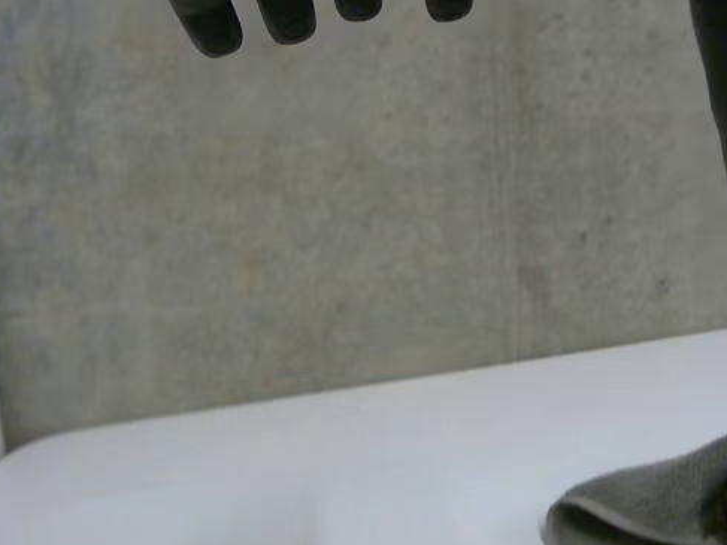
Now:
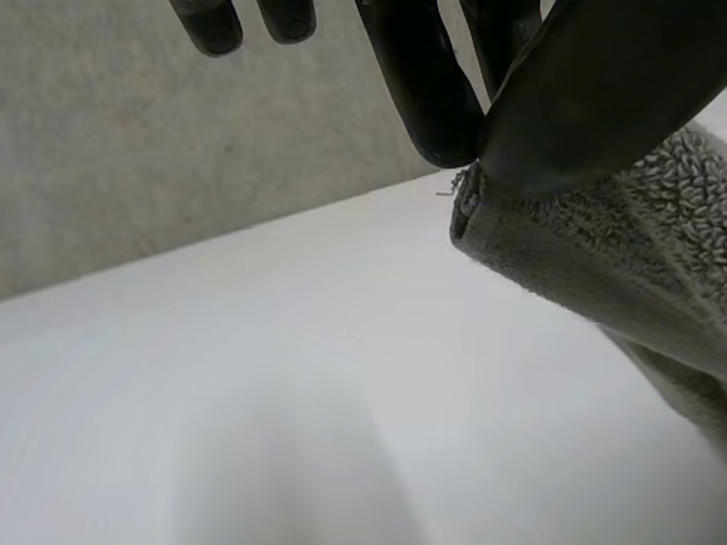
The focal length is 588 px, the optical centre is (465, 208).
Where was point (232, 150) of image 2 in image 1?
[344, 309]
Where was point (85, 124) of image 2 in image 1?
[216, 267]
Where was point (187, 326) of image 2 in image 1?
[263, 517]
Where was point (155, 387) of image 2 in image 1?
out of view
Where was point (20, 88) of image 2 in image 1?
[169, 228]
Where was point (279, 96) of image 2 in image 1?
[400, 262]
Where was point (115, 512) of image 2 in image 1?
out of view
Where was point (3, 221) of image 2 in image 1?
[122, 348]
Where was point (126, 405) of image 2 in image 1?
out of view
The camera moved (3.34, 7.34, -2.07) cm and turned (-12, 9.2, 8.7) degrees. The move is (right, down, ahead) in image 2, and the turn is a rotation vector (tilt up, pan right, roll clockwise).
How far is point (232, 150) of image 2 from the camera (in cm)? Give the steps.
In image 1: (344, 309)
Lens distortion: small
Without the rotation = (344, 309) rotated by (12, -9.2, -8.7) degrees = (253, 212)
Parallax in y = 212 − 150 = 62 px
Pixels from centre = 212 − 208 = 4 px
Depth = (focal length × move down − pixels from centre × move ahead) ÷ parallax = (588 × 7.34 − 4 × (-2.07)) ÷ 62 = (4315.92 − (-8.28)) ÷ 62 = 4324.2 ÷ 62 = 69.7 cm
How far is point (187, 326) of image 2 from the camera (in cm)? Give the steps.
In image 1: (263, 517)
Lens distortion: small
Without the rotation = (263, 517) rotated by (12, -9.2, -8.7) degrees = (215, 420)
Parallax in y = 420 − 326 = 94 px
Pixels from centre = 420 − 208 = 212 px
Depth = (focal length × move down − pixels from centre × move ahead) ÷ parallax = (588 × 7.34 − 212 × (-2.07)) ÷ 94 = (4315.92 − (-438.84)) ÷ 94 = 4754.76 ÷ 94 = 50.6 cm
